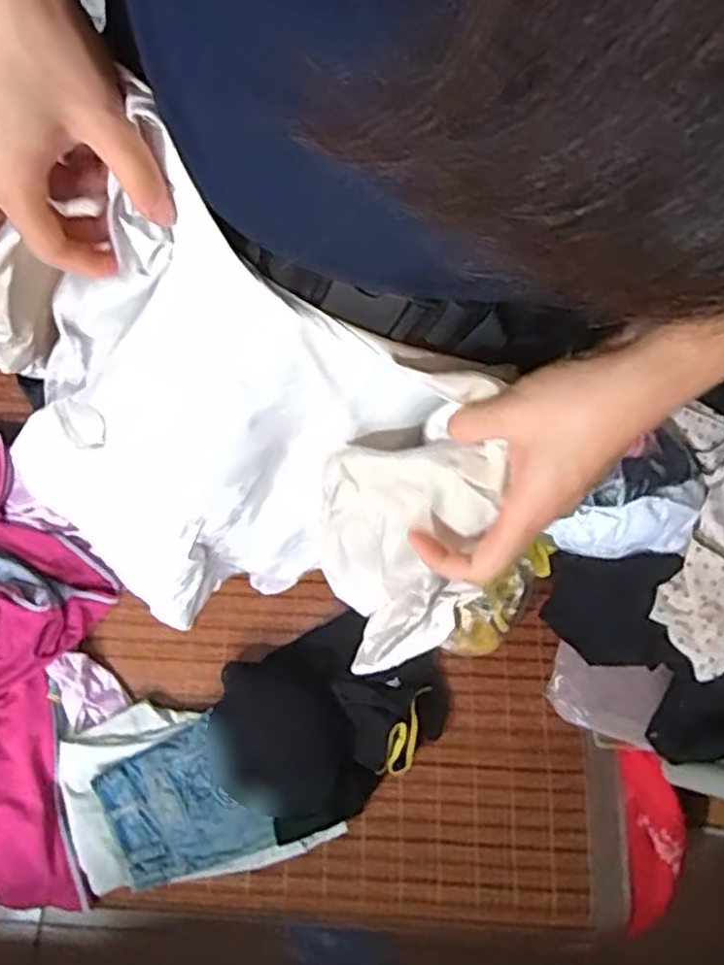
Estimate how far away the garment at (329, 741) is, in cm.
116.3
